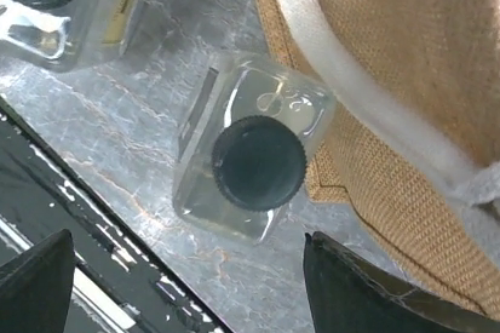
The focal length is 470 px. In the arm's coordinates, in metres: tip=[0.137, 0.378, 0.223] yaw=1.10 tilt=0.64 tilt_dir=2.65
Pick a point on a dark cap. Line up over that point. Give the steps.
Dark cap: at (259, 158)
Spot straight below the gripper: (186, 207)
Gap right in the picture ≈ 0.026 m
Gap up in the picture ≈ 0.023 m
Picture right, in the arm's axes = (cos(yaw), sin(yaw)) = (cos(1.10), sin(1.10)) = (0.454, 0.891)
Picture up, in the arm's axes = (-sin(yaw), cos(yaw)) = (-0.891, 0.454)
Move = gap right × picture right + gap up × picture up = 0.026 × (0.454, 0.891) + 0.023 × (-0.891, 0.454) = (-0.009, 0.034) m
New position = tip + move = (0.137, 0.378) + (-0.009, 0.034) = (0.128, 0.412) m
Distance to move = √((-0.009)² + 0.034²) = 0.035 m
Lined up to begin with (within 0.02 m)? 0.035 ≥ 0.02, so no
